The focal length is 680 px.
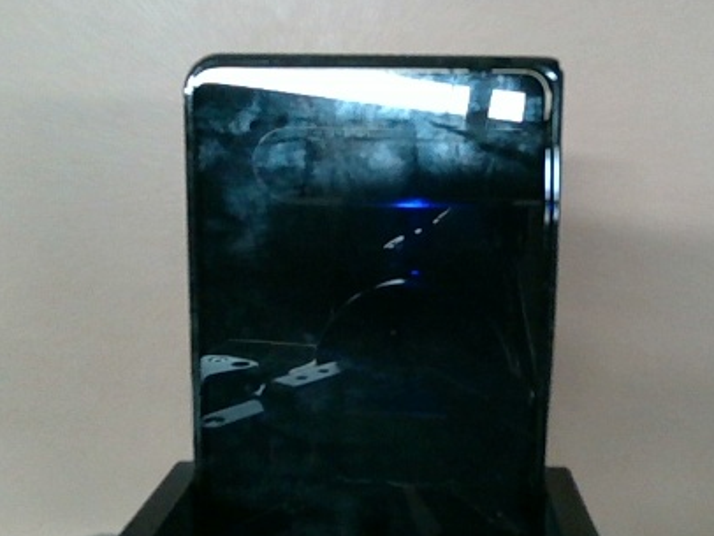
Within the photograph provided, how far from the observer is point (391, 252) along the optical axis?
0.131 meters

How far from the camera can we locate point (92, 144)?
0.243 m

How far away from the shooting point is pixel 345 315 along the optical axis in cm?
13.4

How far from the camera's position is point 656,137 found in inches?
9.16

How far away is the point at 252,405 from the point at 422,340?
3.7 centimetres

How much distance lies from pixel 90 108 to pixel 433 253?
0.530 feet

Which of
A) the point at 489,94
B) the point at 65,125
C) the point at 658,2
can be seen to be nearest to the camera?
the point at 489,94

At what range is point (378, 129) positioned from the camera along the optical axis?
128mm

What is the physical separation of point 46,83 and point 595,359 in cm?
21.9

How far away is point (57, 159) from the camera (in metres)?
0.245

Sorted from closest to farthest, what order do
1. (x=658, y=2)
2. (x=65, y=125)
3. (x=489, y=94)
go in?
(x=489, y=94) → (x=658, y=2) → (x=65, y=125)

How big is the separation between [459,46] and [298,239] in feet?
0.418

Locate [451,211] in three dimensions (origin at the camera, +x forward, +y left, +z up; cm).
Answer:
(12.8, -1.8, 1.1)

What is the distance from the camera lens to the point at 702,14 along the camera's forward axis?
22.2 centimetres

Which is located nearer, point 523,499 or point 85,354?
point 523,499

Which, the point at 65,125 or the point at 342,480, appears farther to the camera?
the point at 65,125

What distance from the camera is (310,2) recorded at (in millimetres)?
228

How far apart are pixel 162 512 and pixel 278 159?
0.235 ft

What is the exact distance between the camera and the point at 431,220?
12.9cm

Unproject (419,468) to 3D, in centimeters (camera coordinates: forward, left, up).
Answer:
(13.5, -1.3, -4.0)

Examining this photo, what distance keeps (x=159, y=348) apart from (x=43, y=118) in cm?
9.0

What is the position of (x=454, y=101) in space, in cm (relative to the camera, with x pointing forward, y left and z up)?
(12.5, -1.8, 3.1)
